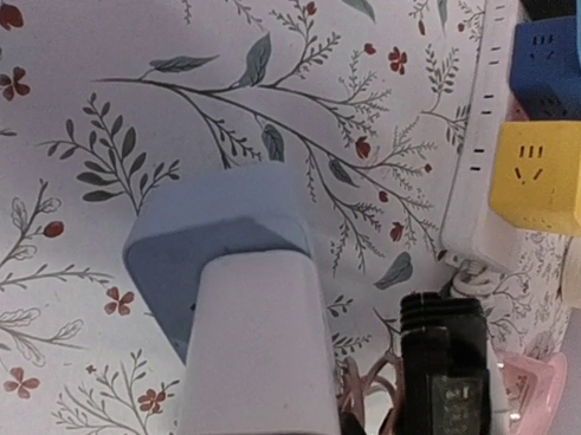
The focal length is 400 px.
**Between the spot at (392, 180) and the spot at (318, 389), how far is it? (in mm)**
176 mm.

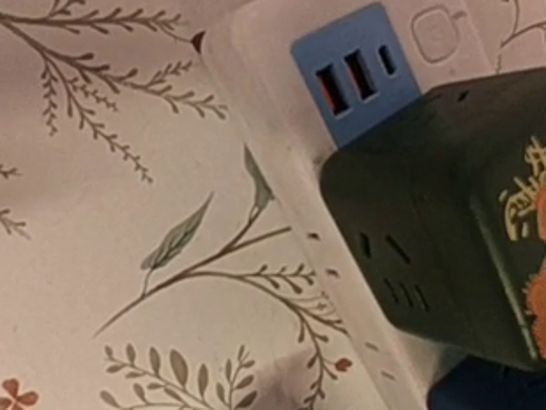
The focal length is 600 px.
**Between the spot at (87, 296) and the spot at (115, 0), how far is it? (in mm)**
83 mm.

